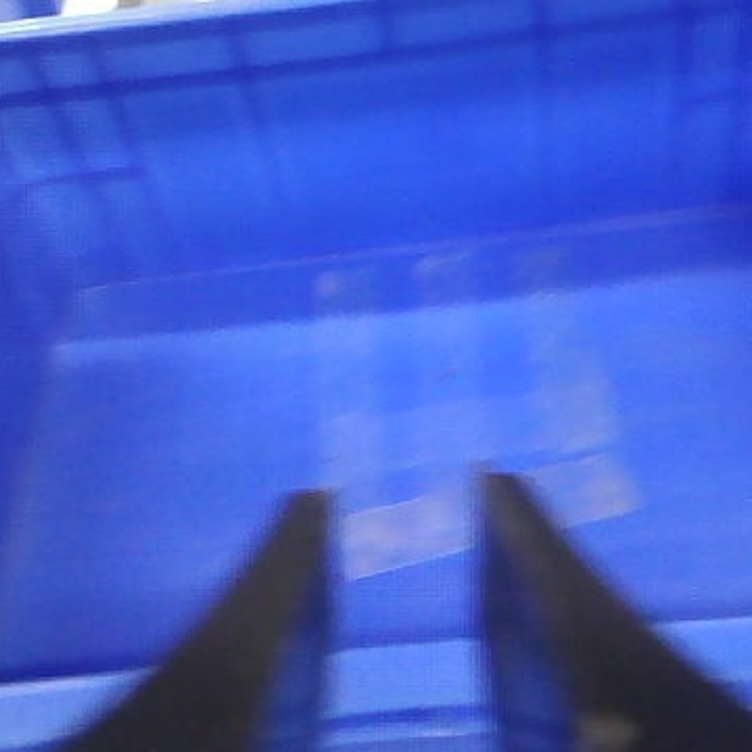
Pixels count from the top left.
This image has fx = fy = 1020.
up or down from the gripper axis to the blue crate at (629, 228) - down
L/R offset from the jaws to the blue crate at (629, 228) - 12.4 centimeters to the right
